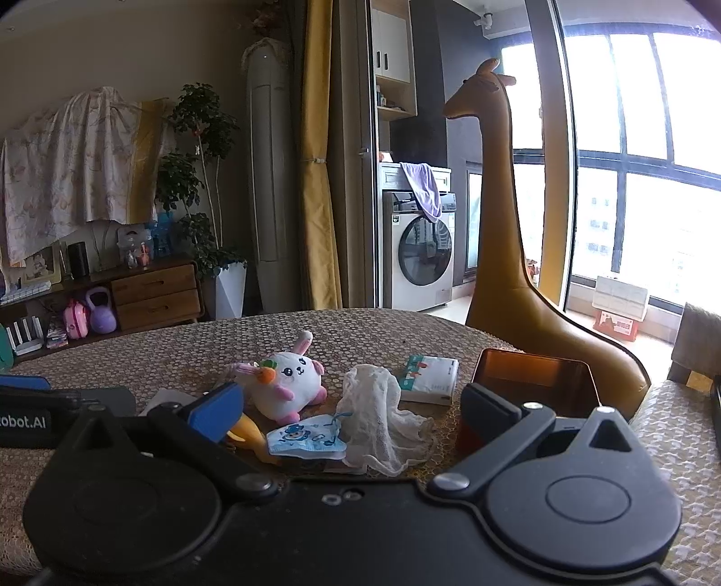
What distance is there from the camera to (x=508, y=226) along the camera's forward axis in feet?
2.90

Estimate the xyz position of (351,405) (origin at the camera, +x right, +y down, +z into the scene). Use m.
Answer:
(-0.005, 0.130, 0.433)

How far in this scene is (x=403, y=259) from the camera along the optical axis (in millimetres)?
2074

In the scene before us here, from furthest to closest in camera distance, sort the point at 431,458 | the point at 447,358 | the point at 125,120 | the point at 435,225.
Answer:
the point at 435,225 → the point at 125,120 → the point at 447,358 → the point at 431,458

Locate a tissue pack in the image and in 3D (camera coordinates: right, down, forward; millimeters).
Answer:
(431,372), at (120, 103, 515)

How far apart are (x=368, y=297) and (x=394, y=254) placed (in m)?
0.32

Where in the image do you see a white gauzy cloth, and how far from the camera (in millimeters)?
[379,417], 373 millimeters

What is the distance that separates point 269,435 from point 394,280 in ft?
5.80

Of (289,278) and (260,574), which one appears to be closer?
(260,574)

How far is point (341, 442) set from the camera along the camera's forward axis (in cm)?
36.2

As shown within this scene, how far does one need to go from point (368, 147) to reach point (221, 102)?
99.9 cm

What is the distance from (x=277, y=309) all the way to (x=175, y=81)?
1639mm

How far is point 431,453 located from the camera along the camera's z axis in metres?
0.37

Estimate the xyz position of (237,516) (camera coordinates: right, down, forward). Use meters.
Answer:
(-0.020, 0.036, 0.046)

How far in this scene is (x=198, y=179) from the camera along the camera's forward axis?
1717 millimetres

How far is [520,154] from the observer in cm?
239.1

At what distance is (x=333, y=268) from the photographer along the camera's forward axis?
6.218 feet

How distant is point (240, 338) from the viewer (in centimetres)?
71.4

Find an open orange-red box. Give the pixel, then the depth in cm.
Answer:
(536, 383), 46.7 cm

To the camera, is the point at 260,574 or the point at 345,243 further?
the point at 345,243

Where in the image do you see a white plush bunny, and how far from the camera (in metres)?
(289, 383), 0.419 metres
